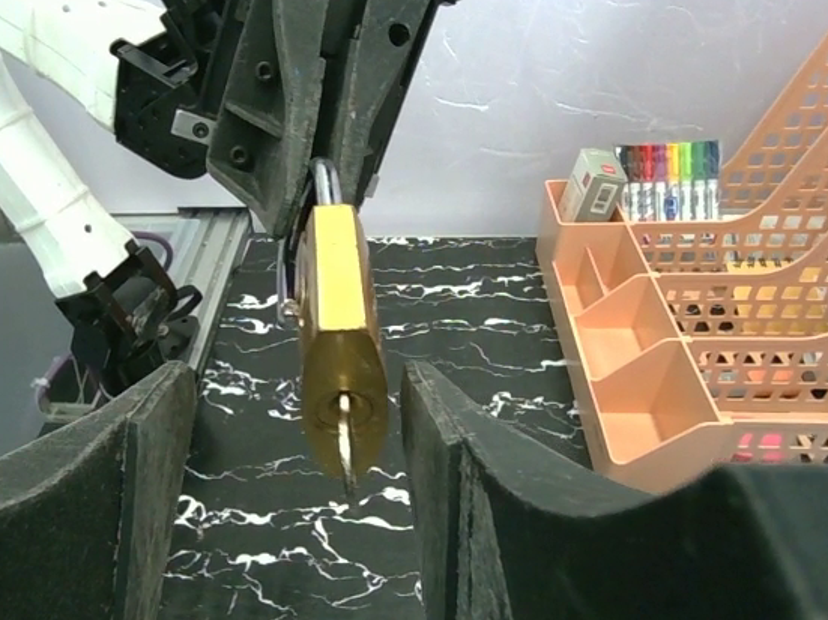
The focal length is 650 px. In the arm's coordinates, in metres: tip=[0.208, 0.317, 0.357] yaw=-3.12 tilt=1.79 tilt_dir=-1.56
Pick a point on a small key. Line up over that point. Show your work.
Small key: at (346, 455)
Spot straight below the gripper: below the picture
Offset right in the picture ≈ 0.011 m
Offset up in the picture ≈ -0.028 m, ignoring height (the point only appears above the landing spot because of the viewpoint)
Picture right, in the arm's axes = (cos(yaw), sin(yaw)) = (cos(-3.12), sin(-3.12)) = (-1.000, -0.022)
Picture up, in the arm's axes = (-sin(yaw), cos(yaw)) = (0.022, -1.000)
Move = offset right × picture right + offset up × picture up = 0.011 × (-1.000, -0.022) + (-0.028) × (0.022, -1.000) = (-0.012, 0.028) m
Target = tip + move = (0.208, 0.317) + (-0.012, 0.028) = (0.196, 0.345) m
Distance to move = √((-0.012)² + 0.028²) = 0.030 m
Lined up before the move (within 0.02 m)? 0.030 ≥ 0.02, so no
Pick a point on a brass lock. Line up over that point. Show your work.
Brass lock: at (341, 335)
Spot straight below the gripper: below the picture
Offset right in the picture ≈ 0.012 m
Offset up in the picture ≈ -0.021 m, ignoring height (the point only appears above the landing spot because of the viewpoint)
Picture right, in the arm's axes = (cos(yaw), sin(yaw)) = (cos(-3.12), sin(-3.12)) = (-1.000, -0.022)
Picture up, in the arm's axes = (-sin(yaw), cos(yaw)) = (0.022, -1.000)
Move = offset right × picture right + offset up × picture up = 0.012 × (-1.000, -0.022) + (-0.021) × (0.022, -1.000) = (-0.012, 0.021) m
Target = tip + move = (0.208, 0.317) + (-0.012, 0.021) = (0.196, 0.338) m
Distance to move = √((-0.012)² + 0.021²) = 0.024 m
Lined up before the move (within 0.02 m)? 0.024 ≥ 0.02, so no
